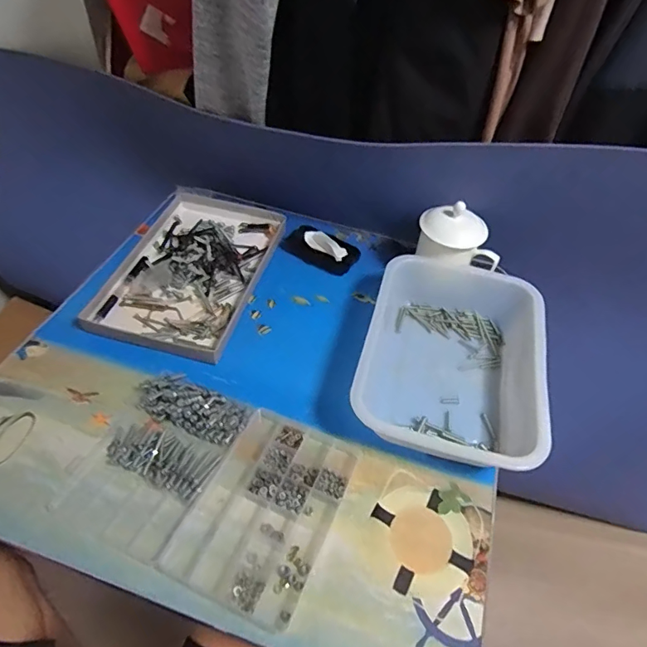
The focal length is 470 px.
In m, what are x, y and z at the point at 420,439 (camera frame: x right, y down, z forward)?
(0.101, 0.120, 0.490)

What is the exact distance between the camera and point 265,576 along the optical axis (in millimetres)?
442

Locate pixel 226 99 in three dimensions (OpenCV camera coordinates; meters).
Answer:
(-0.135, -0.312, 0.660)

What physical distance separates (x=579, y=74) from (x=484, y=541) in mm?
530

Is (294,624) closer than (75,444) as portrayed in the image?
Yes

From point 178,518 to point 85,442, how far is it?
0.464 feet

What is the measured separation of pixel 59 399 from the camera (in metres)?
0.549

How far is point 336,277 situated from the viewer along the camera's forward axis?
711 mm

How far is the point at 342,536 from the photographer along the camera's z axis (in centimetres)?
46.7

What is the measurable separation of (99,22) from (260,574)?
0.841 meters

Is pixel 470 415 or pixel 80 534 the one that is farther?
pixel 470 415

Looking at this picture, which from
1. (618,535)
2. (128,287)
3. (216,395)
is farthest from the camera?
(618,535)

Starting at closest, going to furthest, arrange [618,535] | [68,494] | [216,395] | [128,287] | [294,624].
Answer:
[294,624] → [68,494] → [216,395] → [128,287] → [618,535]

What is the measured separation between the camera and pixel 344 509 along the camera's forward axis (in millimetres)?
486

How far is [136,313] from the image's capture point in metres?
0.630

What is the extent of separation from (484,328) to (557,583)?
60.2 centimetres

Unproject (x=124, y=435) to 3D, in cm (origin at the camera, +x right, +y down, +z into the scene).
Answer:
(-22.0, 12.3, 52.5)

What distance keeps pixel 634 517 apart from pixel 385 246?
806 mm

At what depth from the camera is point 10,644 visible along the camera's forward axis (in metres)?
0.497

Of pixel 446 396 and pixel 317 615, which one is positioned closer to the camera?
pixel 317 615

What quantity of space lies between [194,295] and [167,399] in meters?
0.176

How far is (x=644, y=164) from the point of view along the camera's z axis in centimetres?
57.7

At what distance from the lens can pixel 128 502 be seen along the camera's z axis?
1.560 feet
